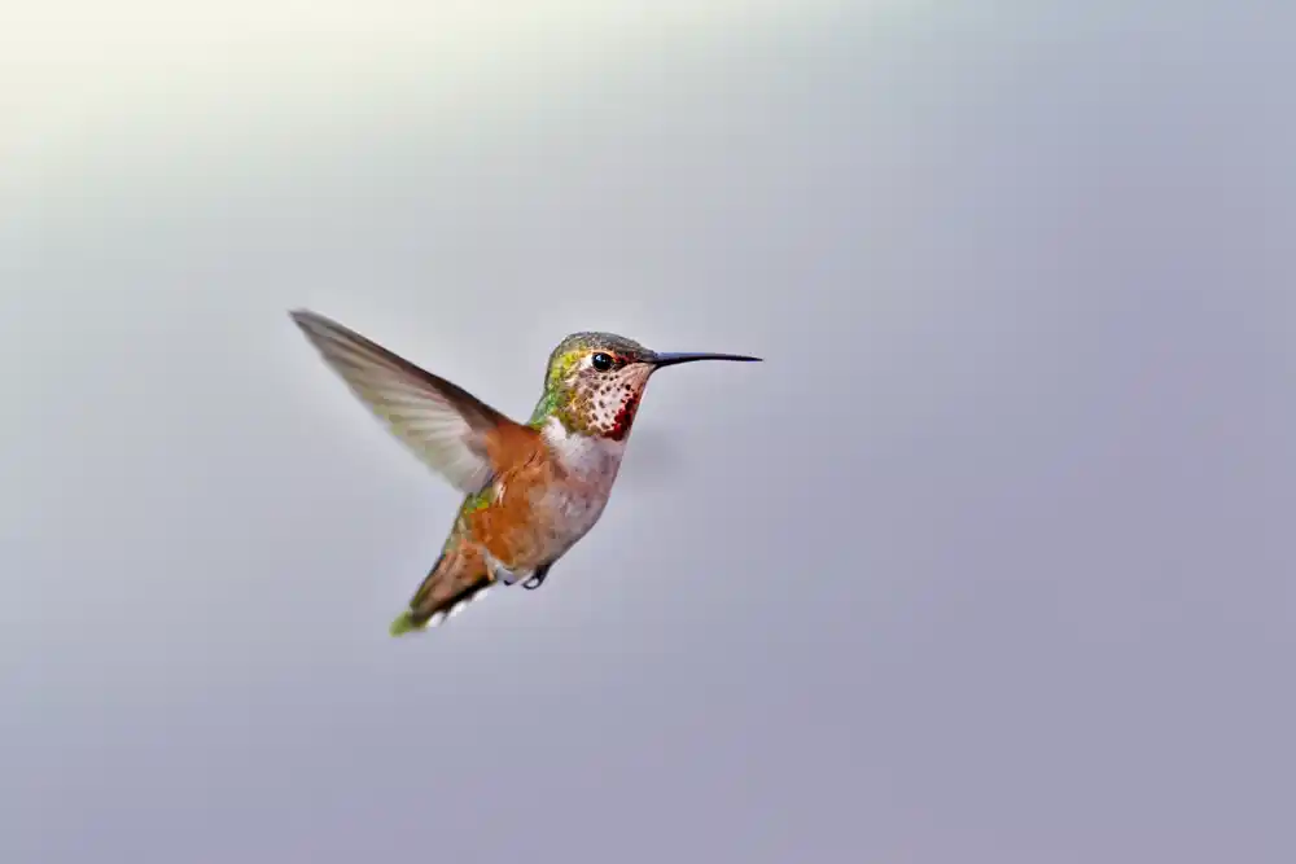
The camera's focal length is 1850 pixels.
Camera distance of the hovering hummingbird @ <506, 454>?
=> 11.9 inches.
